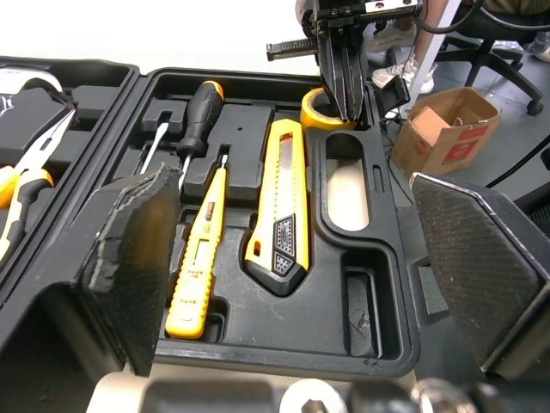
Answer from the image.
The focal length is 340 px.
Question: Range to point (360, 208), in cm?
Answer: ~21.6 cm

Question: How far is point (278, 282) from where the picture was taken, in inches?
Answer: ~7.1 in

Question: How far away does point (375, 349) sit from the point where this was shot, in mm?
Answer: ~171 mm

